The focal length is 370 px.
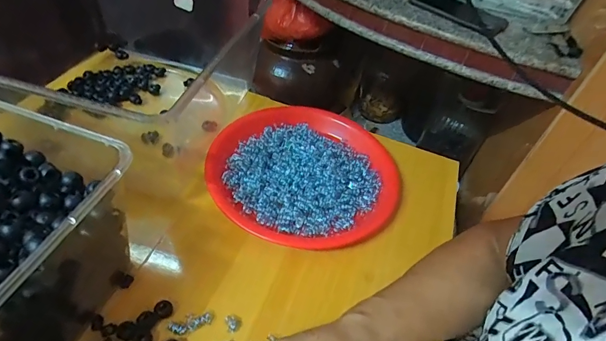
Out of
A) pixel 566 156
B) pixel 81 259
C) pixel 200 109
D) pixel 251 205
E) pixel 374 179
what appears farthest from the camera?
pixel 566 156

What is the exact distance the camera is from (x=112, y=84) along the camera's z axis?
0.544m

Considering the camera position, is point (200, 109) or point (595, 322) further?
point (200, 109)

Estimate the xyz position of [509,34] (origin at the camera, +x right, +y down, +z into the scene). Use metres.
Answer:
(0.375, -0.247, 0.681)

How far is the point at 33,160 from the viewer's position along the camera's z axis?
303 mm

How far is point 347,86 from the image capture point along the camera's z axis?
3.980ft

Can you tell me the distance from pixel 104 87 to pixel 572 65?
725 millimetres

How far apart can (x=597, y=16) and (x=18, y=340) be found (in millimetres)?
997

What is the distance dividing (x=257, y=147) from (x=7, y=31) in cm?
56.9

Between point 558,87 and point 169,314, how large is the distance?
0.666 m

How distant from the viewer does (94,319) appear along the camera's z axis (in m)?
0.324

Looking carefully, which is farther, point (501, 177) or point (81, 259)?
point (501, 177)

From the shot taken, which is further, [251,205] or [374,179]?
[374,179]

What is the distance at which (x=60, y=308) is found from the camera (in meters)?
0.323

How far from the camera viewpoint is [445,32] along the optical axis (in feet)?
2.120

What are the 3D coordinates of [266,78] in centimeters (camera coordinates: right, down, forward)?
(-10.3, -25.9, 105.4)

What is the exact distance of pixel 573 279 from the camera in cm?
22.4

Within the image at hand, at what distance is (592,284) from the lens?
214 millimetres

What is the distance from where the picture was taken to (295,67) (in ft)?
3.459

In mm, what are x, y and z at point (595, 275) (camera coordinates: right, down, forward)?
(168, 60, 215)

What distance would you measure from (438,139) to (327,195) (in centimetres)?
83.1

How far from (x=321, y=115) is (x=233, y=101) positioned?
0.139 m

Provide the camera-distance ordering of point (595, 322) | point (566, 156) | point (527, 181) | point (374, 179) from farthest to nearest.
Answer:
point (527, 181) → point (566, 156) → point (374, 179) → point (595, 322)
